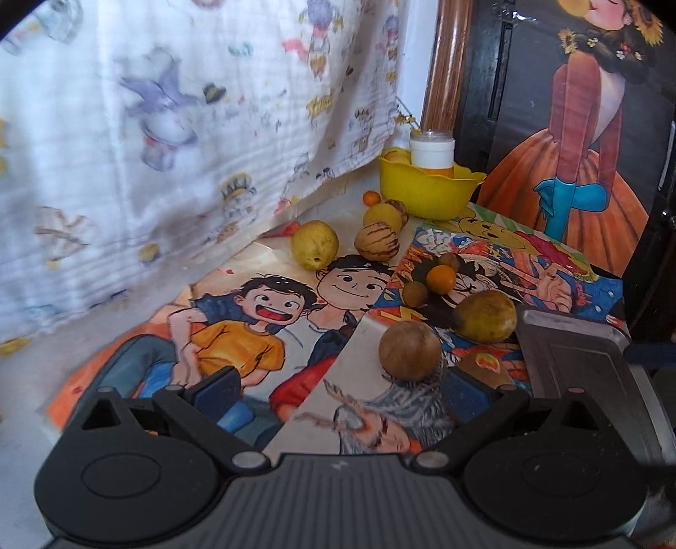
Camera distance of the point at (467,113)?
That's 29.1 inches.
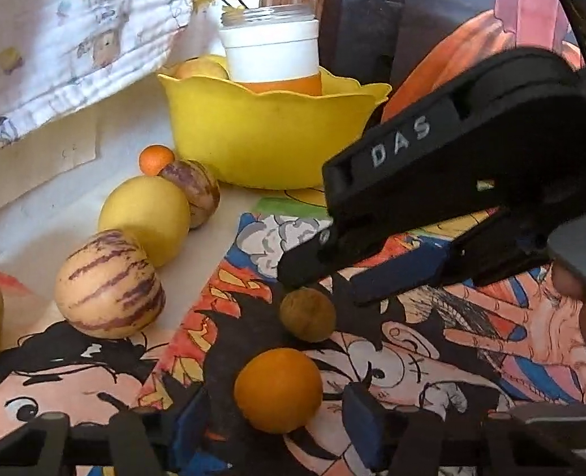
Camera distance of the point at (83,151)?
That's 12.5 inches.
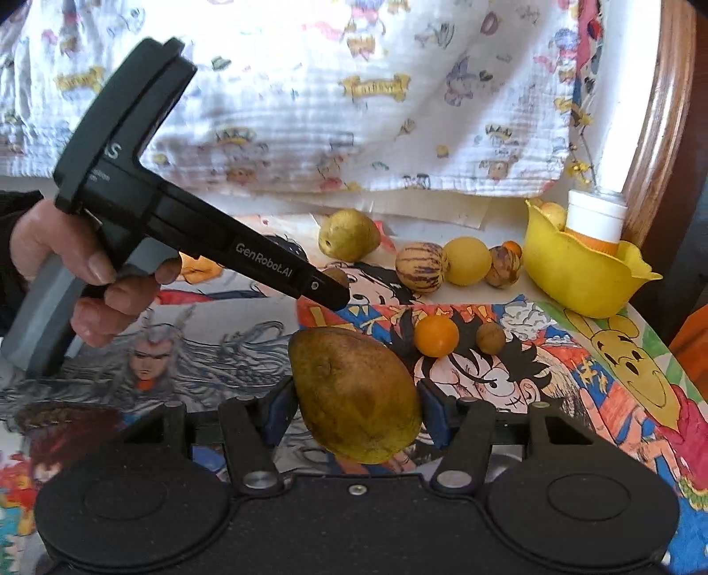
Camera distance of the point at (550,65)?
That's 11.4 inches.
